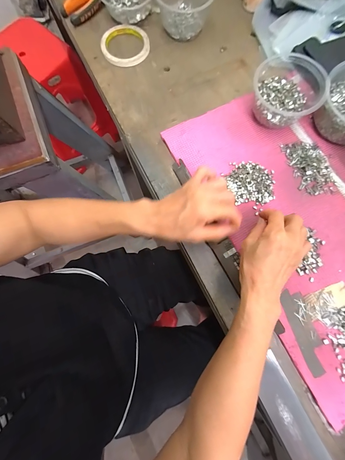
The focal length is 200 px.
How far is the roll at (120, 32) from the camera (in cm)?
42.3
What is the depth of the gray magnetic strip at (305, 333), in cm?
30.7
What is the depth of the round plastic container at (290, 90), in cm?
35.4
